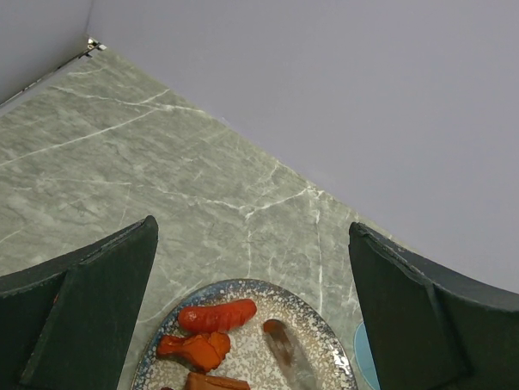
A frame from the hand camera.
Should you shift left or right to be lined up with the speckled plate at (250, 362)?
Left, that's it.
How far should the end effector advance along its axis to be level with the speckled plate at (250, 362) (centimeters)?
0.6 centimeters along the approach axis.
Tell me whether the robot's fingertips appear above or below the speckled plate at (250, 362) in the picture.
The robot's fingertips appear above the speckled plate at (250, 362) in the picture.
